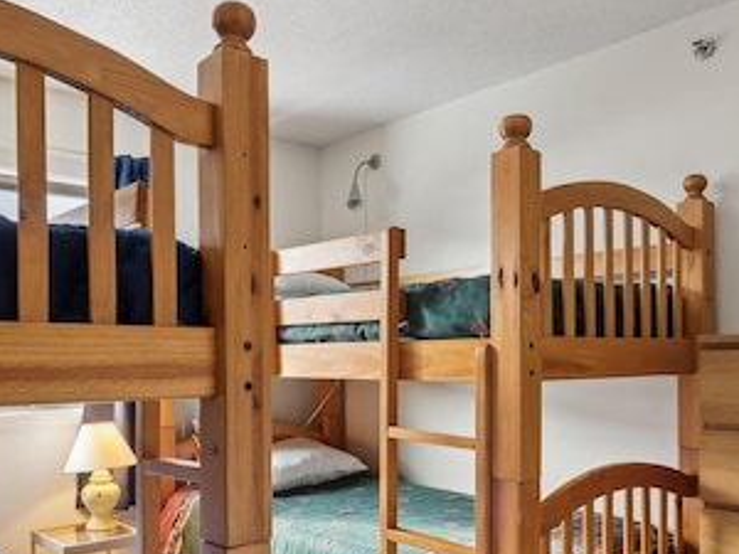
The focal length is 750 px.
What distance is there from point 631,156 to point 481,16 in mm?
798

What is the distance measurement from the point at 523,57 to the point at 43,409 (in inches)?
101

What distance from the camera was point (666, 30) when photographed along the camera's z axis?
2922 millimetres

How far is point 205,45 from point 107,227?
6.76 feet

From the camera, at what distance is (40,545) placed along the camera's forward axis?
9.75ft

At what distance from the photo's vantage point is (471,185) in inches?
140

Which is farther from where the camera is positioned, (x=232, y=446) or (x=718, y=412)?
(x=718, y=412)

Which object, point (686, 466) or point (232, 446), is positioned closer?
point (232, 446)

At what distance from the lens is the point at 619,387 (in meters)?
2.92

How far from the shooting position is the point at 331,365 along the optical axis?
7.91 ft

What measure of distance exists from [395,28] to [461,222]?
3.37 ft

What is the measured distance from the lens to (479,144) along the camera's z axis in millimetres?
3535

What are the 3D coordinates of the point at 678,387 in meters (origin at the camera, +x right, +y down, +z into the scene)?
(1.09, 0.40, 2.69)

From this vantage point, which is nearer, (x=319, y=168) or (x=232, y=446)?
(x=232, y=446)

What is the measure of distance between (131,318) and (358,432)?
2.91 meters

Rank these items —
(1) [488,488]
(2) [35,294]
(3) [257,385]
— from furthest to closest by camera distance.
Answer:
1. (1) [488,488]
2. (3) [257,385]
3. (2) [35,294]

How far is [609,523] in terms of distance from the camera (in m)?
2.08

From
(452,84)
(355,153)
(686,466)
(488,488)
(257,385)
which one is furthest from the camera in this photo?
(355,153)

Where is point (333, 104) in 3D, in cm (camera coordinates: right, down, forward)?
(-18, -81, 370)

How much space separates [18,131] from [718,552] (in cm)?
212

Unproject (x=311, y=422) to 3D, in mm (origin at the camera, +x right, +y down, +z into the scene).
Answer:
(-325, 809, 4035)

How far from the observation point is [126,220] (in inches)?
88.0

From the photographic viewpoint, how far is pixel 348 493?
10.9ft
